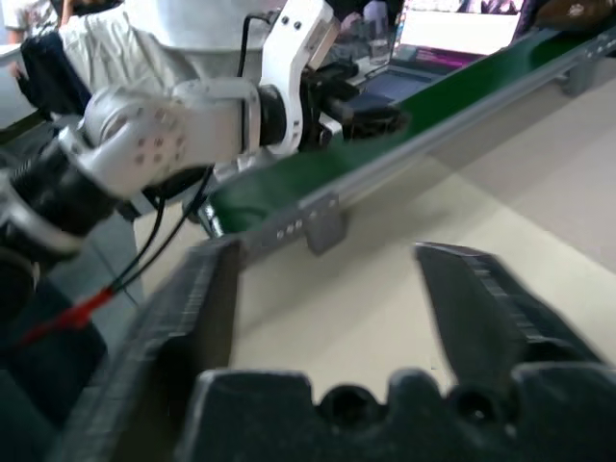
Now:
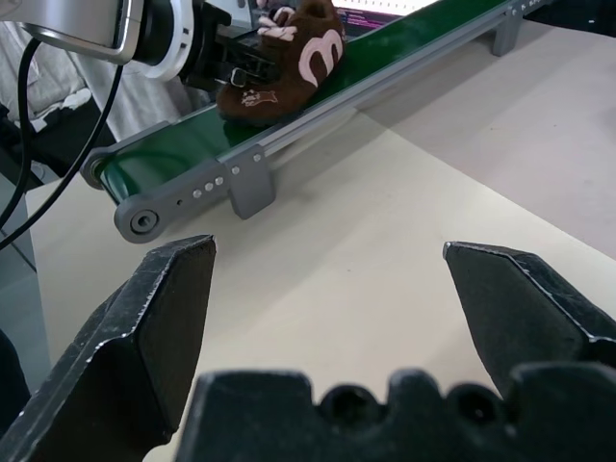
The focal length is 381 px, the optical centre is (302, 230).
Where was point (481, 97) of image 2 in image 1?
[552, 141]
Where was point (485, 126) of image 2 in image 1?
[554, 171]
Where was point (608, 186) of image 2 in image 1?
out of view
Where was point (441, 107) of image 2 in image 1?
[509, 150]
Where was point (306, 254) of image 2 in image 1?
[373, 291]
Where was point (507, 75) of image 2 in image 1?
[582, 117]
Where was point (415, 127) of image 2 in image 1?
[481, 171]
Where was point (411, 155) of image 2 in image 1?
[476, 199]
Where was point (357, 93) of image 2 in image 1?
[425, 143]
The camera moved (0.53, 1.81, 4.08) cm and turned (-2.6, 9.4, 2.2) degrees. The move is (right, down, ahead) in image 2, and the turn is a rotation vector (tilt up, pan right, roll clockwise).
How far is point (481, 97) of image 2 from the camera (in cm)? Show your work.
Match in image 1: (552, 141)
Lens distortion: small
Corrected for the turn = (552, 141) rotated by (2.6, -9.4, -2.2) degrees = (469, 123)
Disparity in y = 123 - 97 = 26 px
Pixels from centre = 123 - 230 = -107 px
Depth = (focal length × move down - pixels from centre × move ahead) / disparity = (381 × 1.81 - (-107) × 4.08) / 26 = (689.61 - (-436.56)) / 26 = 1126.17 / 26 = 43.3 cm
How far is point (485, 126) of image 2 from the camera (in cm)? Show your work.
Match in image 1: (554, 171)
Lens distortion: small
Corrected for the turn = (554, 171) rotated by (2.6, -9.4, -2.2) degrees = (471, 151)
Disparity in y = 151 - 126 = 25 px
Pixels from centre = 151 - 230 = -79 px
Depth = (focal length × move down - pixels from centre × move ahead) / disparity = (381 × 1.81 - (-79) × 4.08) / 25 = (689.61 - (-322.32)) / 25 = 1011.93 / 25 = 40.5 cm
